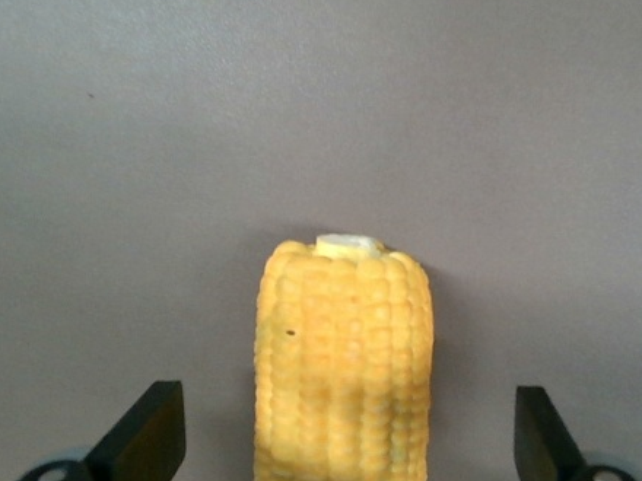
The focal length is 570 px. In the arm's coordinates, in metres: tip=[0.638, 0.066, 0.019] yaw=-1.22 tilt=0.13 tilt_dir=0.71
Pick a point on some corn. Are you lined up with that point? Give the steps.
Corn: at (345, 382)
Where the gripper would land: (354, 398)
Gap right in the image ~ -0.001 m
Gap up in the image ~ 0.013 m
Image right, in the arm's axes = (cos(yaw), sin(yaw)) = (cos(-1.22), sin(-1.22)) = (0.344, -0.939)
Image up, in the arm's axes = (-sin(yaw), cos(yaw)) = (0.939, 0.344)
Move = gap right * image right + gap up * image up = -0.001 * (0.344, -0.939) + 0.013 * (0.939, 0.344) = (0.012, 0.005) m
Target = tip + move = (0.638, 0.066) + (0.012, 0.005) = (0.650, 0.071) m
Distance to move = sqrt(0.012**2 + 0.005**2) = 0.013 m
Lined up (within 0.02 m)? 0.013 < 0.02, so yes
